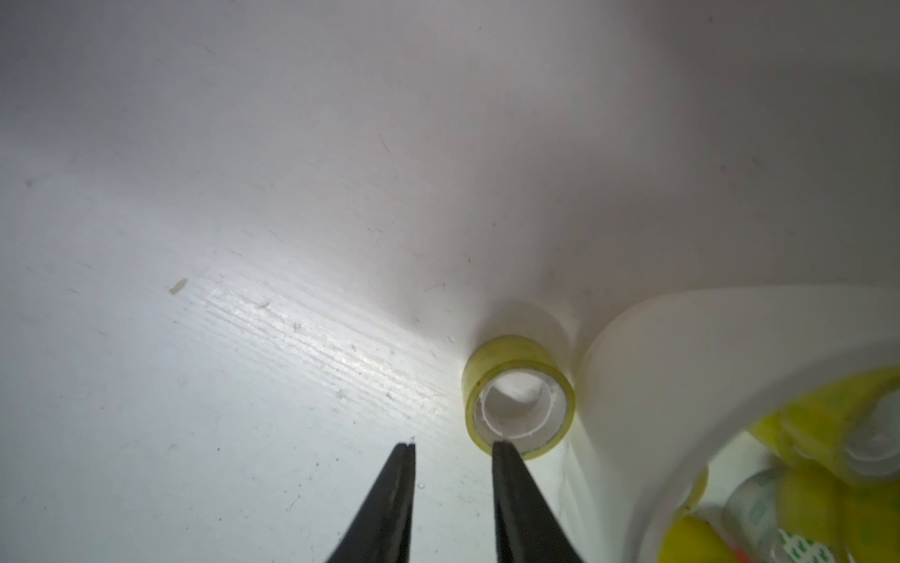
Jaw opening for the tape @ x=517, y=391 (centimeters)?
4.1 cm or so.

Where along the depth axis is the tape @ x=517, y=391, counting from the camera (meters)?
Depth: 0.136 m.

